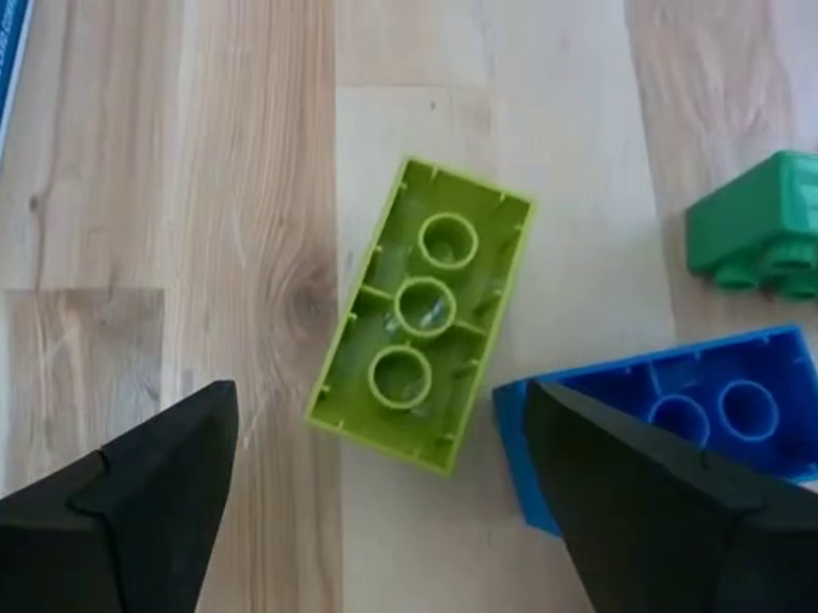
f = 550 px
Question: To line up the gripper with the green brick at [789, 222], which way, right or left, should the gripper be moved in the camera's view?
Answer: right

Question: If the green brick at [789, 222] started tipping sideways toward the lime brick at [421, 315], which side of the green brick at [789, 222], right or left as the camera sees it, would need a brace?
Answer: left

